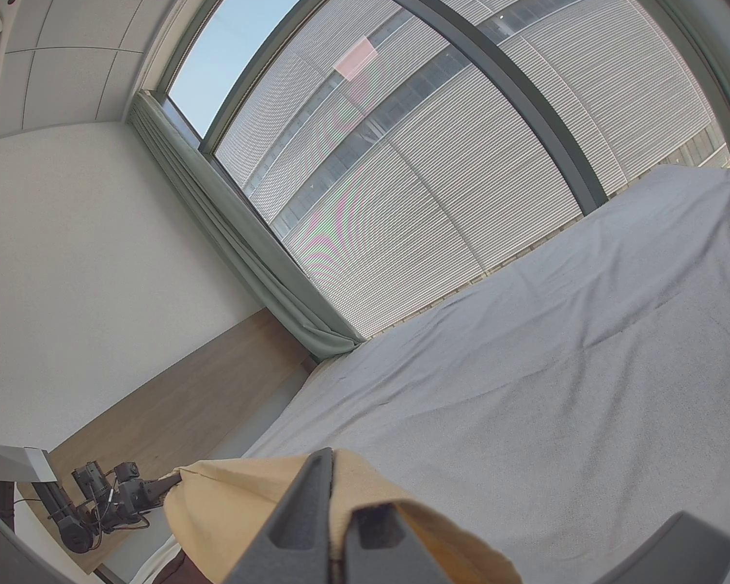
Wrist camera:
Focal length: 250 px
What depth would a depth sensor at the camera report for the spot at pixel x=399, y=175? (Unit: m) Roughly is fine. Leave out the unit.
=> 1.1
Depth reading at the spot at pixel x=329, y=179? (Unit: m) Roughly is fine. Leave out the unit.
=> 1.2
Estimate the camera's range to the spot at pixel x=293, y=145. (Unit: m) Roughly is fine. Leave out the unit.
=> 1.2
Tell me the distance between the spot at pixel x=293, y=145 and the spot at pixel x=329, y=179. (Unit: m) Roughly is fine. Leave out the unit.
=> 0.3
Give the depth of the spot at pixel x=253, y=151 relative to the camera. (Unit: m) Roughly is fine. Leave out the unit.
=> 1.3
